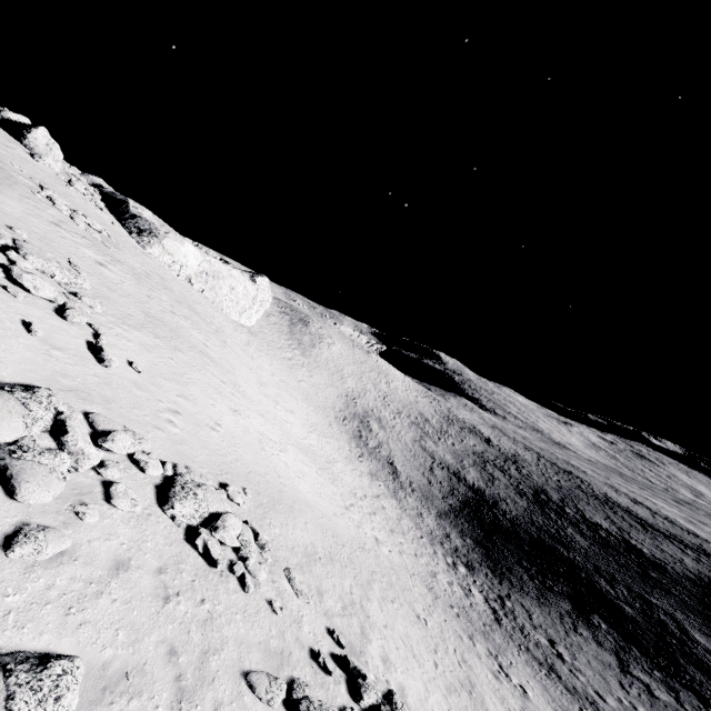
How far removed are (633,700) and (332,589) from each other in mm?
24947

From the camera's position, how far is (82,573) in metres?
6.61

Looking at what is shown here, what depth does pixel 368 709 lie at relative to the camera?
30.5ft

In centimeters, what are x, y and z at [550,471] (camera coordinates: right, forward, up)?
(4233, 7719, -2521)

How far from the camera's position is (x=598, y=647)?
28438 mm

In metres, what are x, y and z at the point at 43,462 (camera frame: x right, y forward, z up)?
(-6.72, 7.66, -2.31)

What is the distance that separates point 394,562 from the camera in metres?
25.5

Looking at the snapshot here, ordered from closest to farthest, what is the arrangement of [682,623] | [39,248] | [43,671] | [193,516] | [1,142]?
[43,671]
[193,516]
[39,248]
[1,142]
[682,623]

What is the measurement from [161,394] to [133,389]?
1657 millimetres

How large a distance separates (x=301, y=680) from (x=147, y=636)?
4048mm

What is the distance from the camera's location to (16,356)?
33.0ft

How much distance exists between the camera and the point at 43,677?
4664 mm

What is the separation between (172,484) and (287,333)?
5524 centimetres

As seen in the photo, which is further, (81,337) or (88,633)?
(81,337)

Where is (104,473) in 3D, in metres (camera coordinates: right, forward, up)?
(-6.41, 9.09, -3.03)

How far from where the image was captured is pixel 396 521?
34969 millimetres

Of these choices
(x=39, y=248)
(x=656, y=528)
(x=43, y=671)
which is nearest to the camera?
(x=43, y=671)

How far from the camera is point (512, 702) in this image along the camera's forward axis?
16781 mm

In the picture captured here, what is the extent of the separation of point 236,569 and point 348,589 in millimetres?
7405

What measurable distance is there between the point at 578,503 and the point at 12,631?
252ft

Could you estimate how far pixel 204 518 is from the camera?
35.9 ft

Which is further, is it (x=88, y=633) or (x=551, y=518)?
(x=551, y=518)

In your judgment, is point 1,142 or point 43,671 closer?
point 43,671
